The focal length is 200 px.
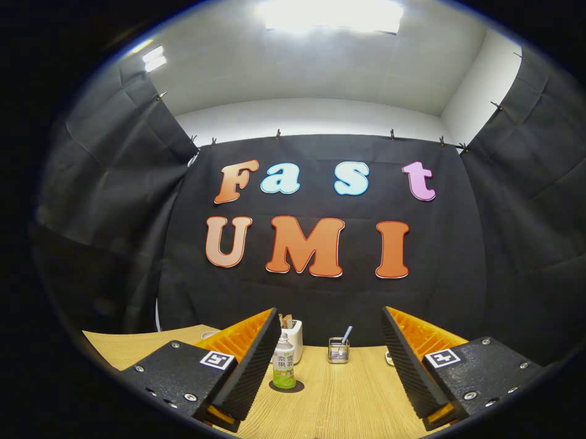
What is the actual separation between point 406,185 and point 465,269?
597 mm

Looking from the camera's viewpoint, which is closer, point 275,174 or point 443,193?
point 443,193

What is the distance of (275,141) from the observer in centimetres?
145.6

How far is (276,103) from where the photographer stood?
8.485 feet

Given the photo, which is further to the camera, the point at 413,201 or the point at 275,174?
the point at 275,174

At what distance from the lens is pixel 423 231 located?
2.668 feet

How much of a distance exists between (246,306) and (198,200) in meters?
0.91

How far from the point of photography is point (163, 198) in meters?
1.35

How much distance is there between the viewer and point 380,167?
1059 millimetres

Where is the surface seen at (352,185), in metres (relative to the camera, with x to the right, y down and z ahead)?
(0.315, -0.214, 1.037)

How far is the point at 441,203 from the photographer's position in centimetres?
85.1

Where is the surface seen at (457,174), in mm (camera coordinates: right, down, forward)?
(970, -333, 895)

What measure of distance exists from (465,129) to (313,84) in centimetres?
210.4

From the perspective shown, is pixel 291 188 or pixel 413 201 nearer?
pixel 413 201

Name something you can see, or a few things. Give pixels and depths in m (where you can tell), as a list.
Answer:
- dark round coaster (298, 386)
- bottle (284, 362): 0.372 m
- table (338, 404)
- glass cup (338, 350)

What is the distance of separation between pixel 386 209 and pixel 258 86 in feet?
9.68

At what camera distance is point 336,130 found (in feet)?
6.78

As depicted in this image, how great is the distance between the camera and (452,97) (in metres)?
1.59
